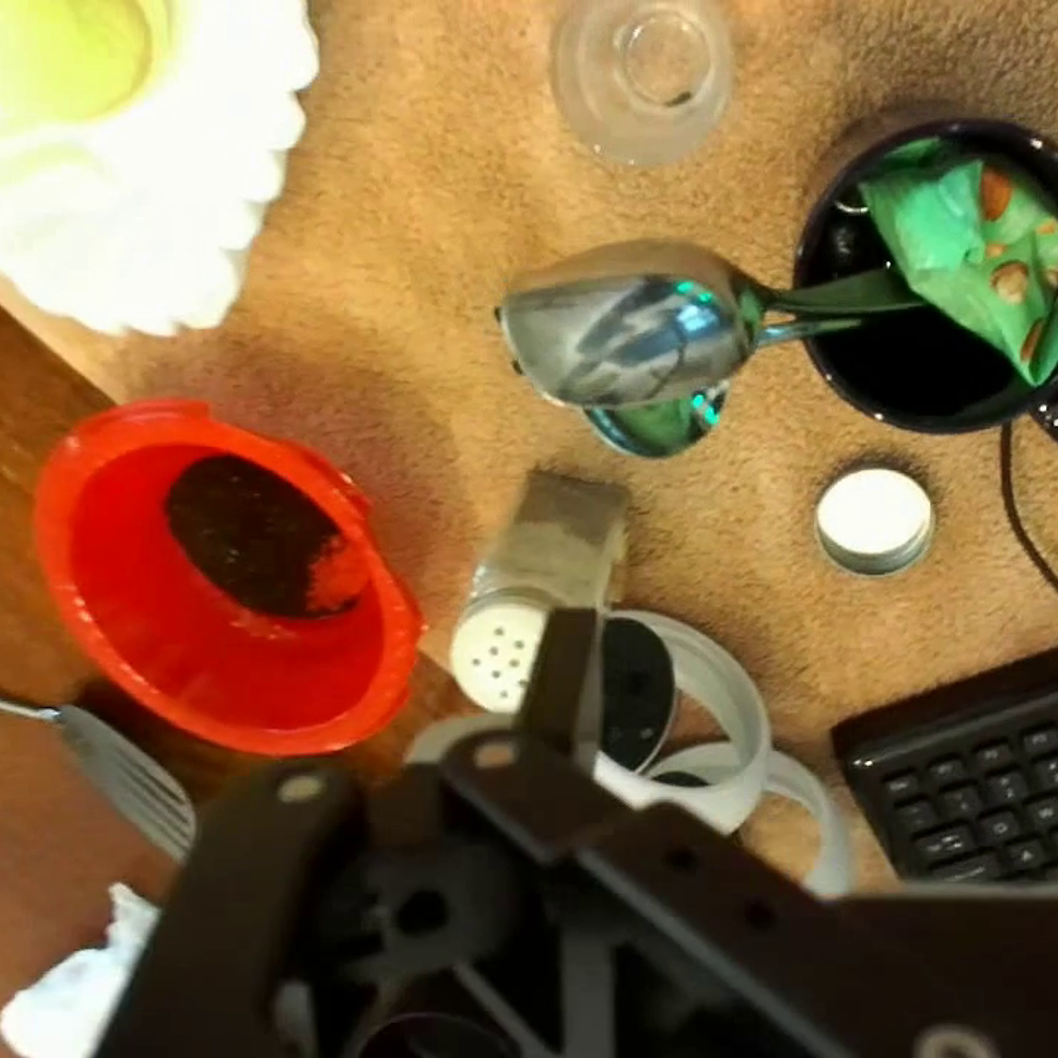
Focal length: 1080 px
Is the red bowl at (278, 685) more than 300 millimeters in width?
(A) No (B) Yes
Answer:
(A) No
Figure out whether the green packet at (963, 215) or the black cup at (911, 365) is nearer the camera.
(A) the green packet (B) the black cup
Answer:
(A) the green packet
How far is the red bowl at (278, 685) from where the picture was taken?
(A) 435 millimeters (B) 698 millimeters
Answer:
(A) 435 millimeters
